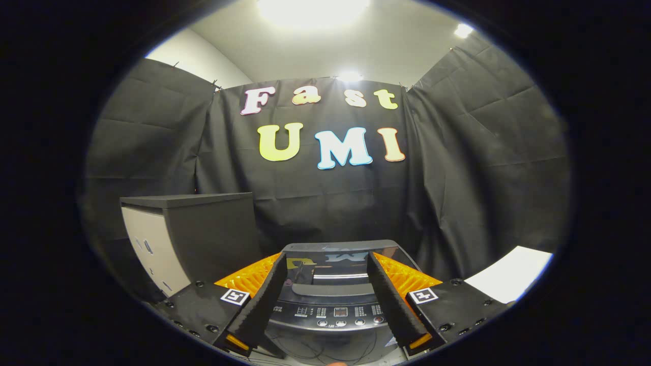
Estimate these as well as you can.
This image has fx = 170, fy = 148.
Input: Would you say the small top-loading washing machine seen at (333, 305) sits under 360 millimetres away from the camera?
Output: yes
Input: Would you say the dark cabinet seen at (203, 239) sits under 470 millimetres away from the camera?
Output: yes
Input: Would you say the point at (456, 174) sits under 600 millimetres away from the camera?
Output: no
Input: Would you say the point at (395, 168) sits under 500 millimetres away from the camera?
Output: no
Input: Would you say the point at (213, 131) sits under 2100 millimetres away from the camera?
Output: yes
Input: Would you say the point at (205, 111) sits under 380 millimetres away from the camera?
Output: no
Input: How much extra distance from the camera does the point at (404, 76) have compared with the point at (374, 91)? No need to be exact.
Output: 915 millimetres.
